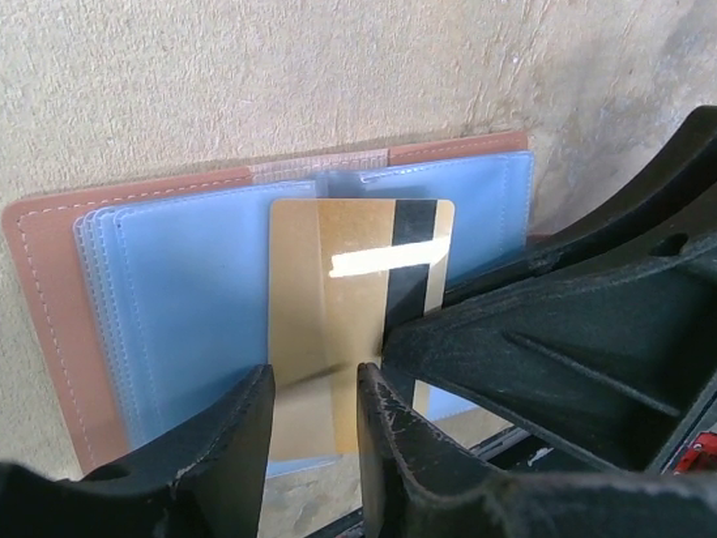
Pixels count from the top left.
Q: In terms of distance from the camera, by what margin does the surface at (x=243, y=85) exceed the surface at (x=375, y=410) in centimeters? Number only.
A: 3.0
Q: Is the surface at (x=13, y=307) in front of the surface at (x=329, y=25), as seen from the camera? Yes or no?
A: yes
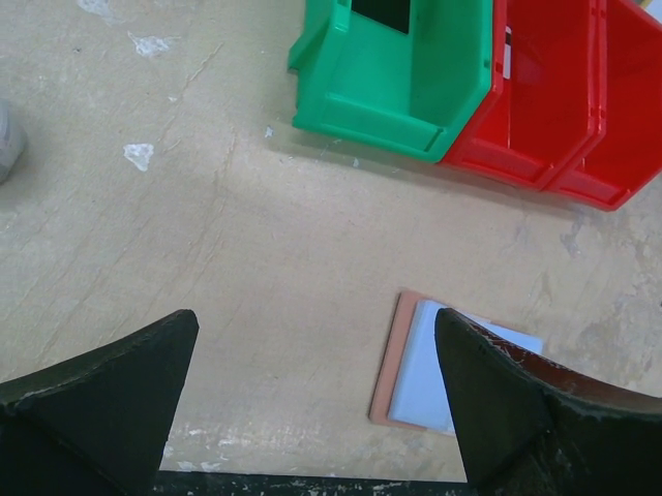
Q: Is the surface at (x=206, y=323) in front of the surface at (x=470, y=414), as seen from the camera? Yes or no?
A: no
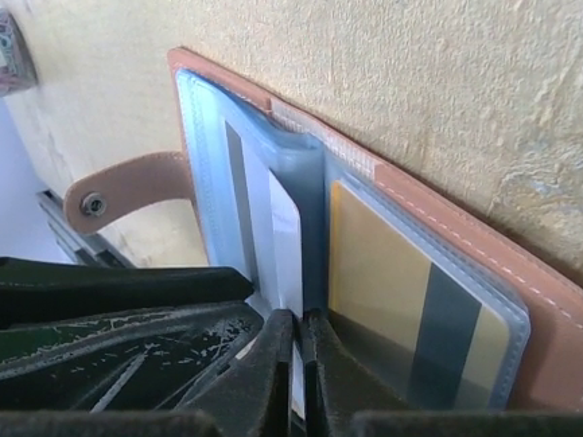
Q: Is the surface at (x=6, y=20) in front of the surface at (x=498, y=168), as seen from the camera? Yes or no?
A: no
